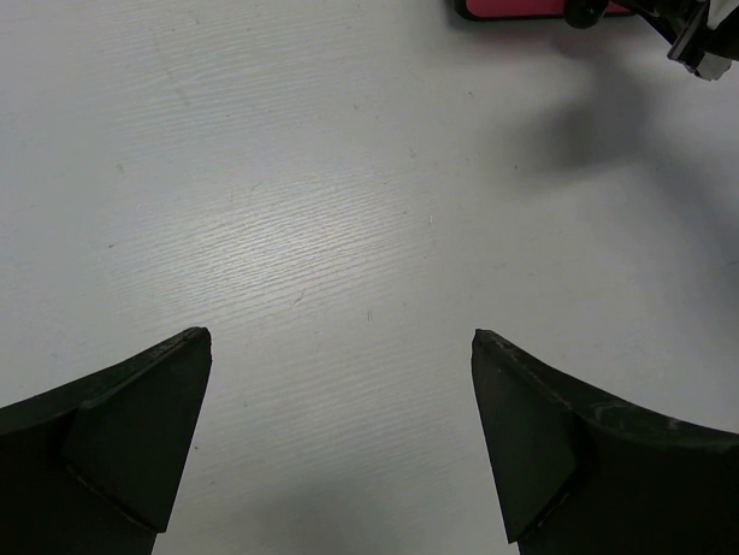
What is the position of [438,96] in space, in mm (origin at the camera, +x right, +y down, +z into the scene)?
(52, -136, 358)

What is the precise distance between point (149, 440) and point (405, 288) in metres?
0.236

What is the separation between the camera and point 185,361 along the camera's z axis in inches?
5.03

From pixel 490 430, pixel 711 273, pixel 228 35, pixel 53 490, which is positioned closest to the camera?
pixel 53 490

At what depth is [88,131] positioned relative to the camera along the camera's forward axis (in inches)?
11.96

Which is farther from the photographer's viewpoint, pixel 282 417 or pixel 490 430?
pixel 282 417

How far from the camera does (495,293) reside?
0.341 metres

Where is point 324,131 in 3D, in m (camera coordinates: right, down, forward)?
(-0.032, -0.103, 0.336)

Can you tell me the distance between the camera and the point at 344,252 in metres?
0.324

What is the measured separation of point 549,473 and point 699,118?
0.432 m

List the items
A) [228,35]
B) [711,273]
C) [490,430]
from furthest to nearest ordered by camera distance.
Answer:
1. [711,273]
2. [228,35]
3. [490,430]

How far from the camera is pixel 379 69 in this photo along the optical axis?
353 millimetres

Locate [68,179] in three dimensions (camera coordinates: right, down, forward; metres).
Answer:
(-0.194, -0.063, 0.296)

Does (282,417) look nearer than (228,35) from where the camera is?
Yes

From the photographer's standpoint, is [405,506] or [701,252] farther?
[701,252]

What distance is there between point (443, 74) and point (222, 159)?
0.179 metres

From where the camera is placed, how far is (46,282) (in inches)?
11.17

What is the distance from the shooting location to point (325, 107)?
0.339 m

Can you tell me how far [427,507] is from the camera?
30.6 cm

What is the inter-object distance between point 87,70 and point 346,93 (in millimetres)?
175

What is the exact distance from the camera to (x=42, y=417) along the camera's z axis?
0.076 metres

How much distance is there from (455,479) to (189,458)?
0.172m
